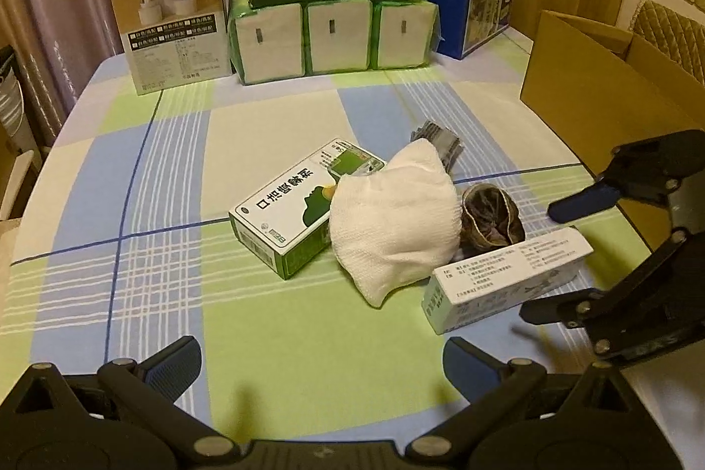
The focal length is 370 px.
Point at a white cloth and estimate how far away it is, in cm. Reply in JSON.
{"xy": [395, 222], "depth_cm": 22.4}
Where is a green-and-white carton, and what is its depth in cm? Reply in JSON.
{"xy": [281, 222], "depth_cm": 24.4}
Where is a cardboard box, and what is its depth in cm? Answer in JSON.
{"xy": [167, 3], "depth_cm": 33.4}
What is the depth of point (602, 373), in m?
0.072
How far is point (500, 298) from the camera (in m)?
0.209
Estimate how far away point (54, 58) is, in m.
1.021
